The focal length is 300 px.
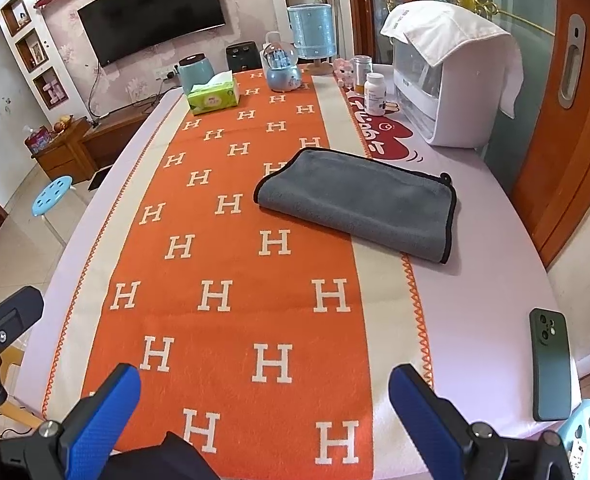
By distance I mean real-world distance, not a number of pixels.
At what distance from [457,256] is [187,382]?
394mm

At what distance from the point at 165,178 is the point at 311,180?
30.7 centimetres

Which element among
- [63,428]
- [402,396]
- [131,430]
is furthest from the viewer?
[131,430]

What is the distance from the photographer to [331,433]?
250mm

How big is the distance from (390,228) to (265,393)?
26.5cm

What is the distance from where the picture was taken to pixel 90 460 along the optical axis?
0.055m

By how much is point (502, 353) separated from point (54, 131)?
10.085ft

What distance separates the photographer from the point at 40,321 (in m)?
0.364

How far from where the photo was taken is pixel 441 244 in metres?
0.360

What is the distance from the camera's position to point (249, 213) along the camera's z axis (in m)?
0.465

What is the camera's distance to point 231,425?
0.860 feet

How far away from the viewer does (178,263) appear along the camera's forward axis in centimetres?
41.4

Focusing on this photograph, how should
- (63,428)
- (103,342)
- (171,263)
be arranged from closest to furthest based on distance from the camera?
(63,428) → (103,342) → (171,263)

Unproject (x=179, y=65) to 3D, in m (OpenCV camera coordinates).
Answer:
(-0.353, -0.587, 0.796)

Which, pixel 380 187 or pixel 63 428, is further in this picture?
pixel 380 187

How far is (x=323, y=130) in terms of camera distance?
24.31 inches

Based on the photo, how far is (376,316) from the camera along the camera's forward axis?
0.334 metres

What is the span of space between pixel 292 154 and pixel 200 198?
0.196m

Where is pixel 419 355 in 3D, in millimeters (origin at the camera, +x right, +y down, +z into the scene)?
(145, 125, 296)

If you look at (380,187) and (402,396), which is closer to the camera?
(402,396)

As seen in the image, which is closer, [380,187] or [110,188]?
[380,187]

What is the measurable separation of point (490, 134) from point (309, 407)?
0.616m

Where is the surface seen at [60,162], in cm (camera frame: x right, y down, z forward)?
(-204.4, -77.9, 196.2)
